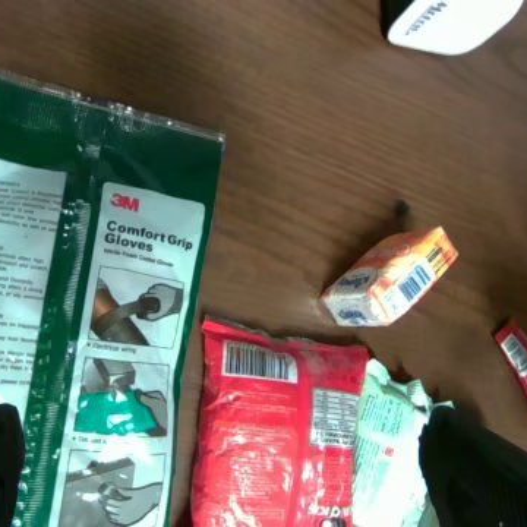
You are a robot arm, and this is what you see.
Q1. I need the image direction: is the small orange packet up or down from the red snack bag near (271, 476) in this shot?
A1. Up.

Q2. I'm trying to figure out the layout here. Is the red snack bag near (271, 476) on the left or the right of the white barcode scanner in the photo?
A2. Left.

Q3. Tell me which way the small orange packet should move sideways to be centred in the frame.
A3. Left.

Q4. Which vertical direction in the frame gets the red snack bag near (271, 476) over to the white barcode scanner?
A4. Up.

